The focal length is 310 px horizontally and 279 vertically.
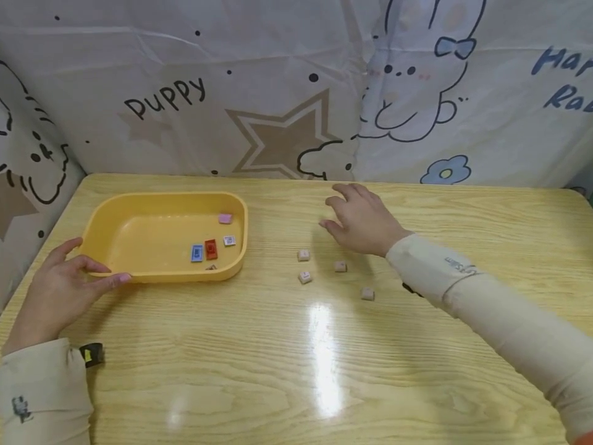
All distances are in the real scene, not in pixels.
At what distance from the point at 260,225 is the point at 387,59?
1.135ft

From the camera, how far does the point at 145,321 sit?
0.441 meters

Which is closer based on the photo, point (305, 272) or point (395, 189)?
point (305, 272)

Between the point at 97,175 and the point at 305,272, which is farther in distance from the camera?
the point at 97,175

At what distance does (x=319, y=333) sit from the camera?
0.443 meters

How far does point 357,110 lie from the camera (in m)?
0.489

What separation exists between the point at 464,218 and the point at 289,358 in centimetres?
41.8

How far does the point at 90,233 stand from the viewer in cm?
50.7

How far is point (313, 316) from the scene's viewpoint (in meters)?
0.457

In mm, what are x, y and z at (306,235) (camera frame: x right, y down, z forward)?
(17, 26, 541)

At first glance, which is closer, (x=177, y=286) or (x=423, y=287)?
(x=423, y=287)

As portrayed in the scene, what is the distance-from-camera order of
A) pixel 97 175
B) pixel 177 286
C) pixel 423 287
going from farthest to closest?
pixel 97 175 > pixel 177 286 > pixel 423 287

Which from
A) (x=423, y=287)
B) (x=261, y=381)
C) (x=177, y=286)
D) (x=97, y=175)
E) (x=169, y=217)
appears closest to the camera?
(x=423, y=287)

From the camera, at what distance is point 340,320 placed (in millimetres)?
455

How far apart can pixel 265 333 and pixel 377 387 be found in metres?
0.167

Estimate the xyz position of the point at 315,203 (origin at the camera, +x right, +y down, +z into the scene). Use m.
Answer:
(0.037, -0.041, 0.585)

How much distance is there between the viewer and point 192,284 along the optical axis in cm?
48.1

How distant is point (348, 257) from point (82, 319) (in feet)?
1.351

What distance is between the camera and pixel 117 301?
1.492 feet

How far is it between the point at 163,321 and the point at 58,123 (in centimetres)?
41.5

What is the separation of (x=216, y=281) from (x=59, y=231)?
0.306 m

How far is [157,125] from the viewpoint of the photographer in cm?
51.7

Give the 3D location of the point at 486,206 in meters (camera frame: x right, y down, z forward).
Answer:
(0.363, -0.033, 0.599)
